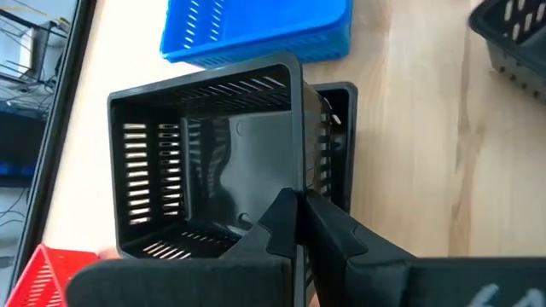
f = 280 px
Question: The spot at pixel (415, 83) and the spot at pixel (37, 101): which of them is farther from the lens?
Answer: spot at pixel (37, 101)

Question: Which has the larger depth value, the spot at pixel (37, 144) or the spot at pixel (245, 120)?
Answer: spot at pixel (37, 144)

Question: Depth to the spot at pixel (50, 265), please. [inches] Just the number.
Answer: 10.4

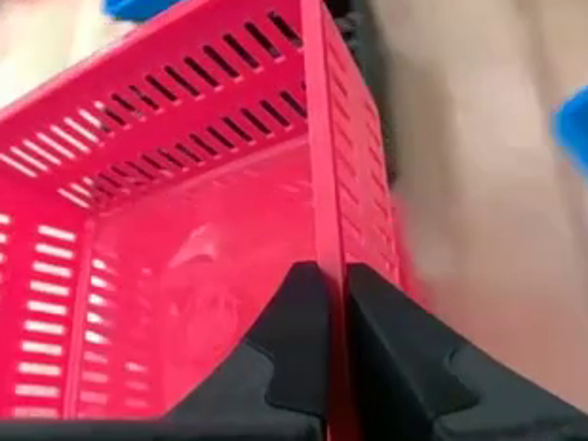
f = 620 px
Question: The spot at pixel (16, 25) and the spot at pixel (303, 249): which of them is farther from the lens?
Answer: spot at pixel (16, 25)

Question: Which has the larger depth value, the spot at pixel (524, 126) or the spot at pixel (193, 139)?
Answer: spot at pixel (524, 126)

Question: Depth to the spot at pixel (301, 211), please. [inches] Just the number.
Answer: 7.0

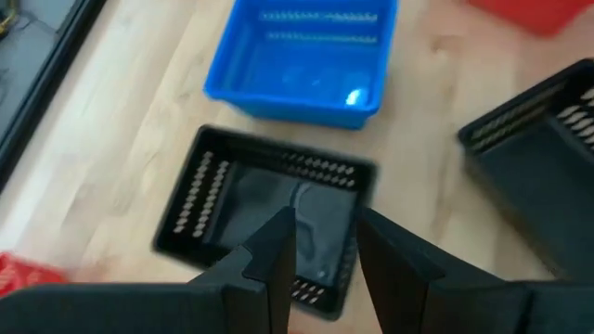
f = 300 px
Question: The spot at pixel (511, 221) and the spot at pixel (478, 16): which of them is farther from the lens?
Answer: spot at pixel (478, 16)

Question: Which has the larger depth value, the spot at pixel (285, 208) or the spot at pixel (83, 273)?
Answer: spot at pixel (83, 273)

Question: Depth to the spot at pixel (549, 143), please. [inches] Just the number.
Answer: 9.7

